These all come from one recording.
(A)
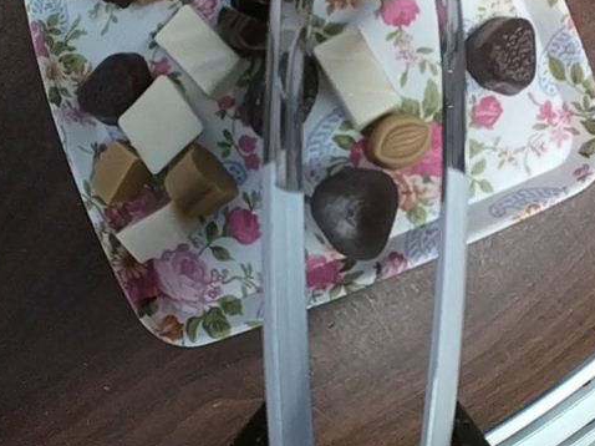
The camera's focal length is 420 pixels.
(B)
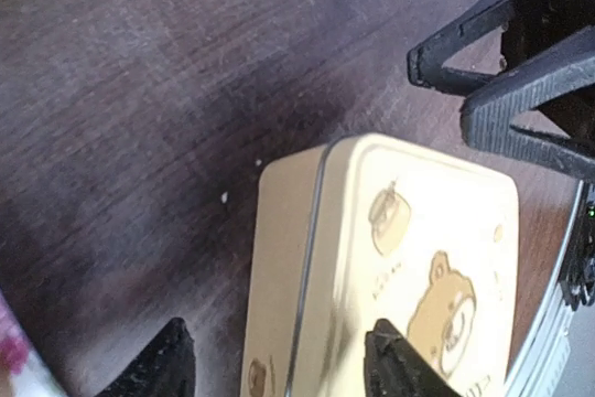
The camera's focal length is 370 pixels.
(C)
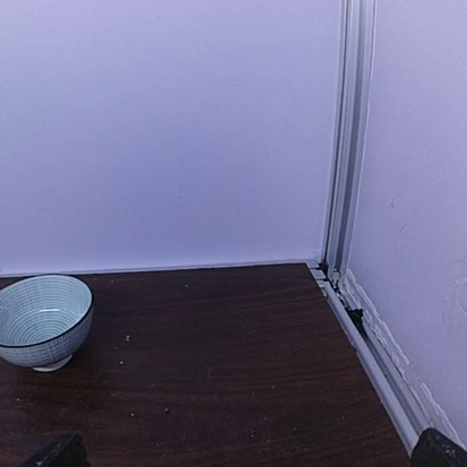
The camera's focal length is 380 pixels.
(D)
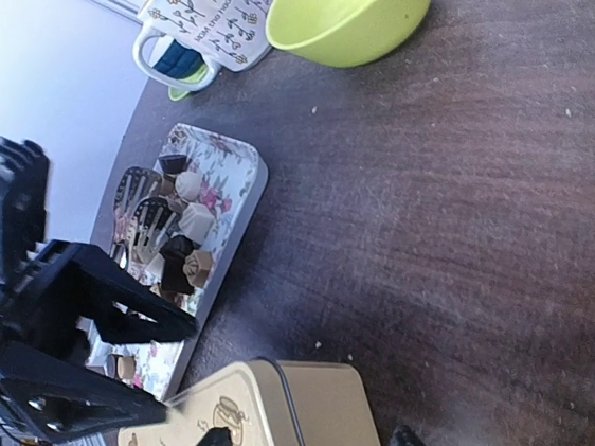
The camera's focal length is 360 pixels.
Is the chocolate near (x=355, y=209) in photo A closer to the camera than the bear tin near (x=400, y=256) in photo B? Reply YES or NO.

NO

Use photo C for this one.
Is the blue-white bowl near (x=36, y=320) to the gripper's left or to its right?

left

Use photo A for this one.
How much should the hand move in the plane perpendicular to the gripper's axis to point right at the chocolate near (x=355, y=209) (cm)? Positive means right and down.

-0.2, -2.5

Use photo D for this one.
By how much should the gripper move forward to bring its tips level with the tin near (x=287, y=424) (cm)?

1.8

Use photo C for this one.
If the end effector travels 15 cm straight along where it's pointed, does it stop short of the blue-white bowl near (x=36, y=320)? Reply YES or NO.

YES

